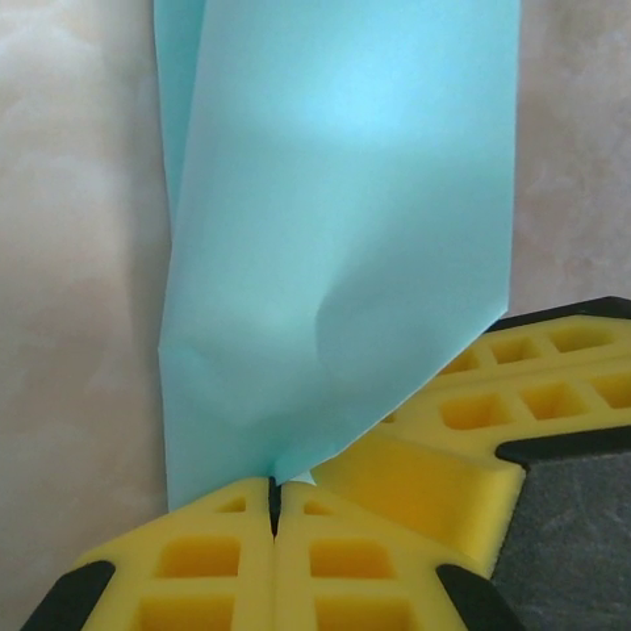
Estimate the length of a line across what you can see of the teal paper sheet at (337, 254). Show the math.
Physical size ≈ 5.6 cm
Edges: (172, 254), (509, 254)
Size in pixels = 509 - 172 = 337 px
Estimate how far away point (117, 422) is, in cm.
8.6
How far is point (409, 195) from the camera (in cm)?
7.8
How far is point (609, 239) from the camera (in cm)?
17.4
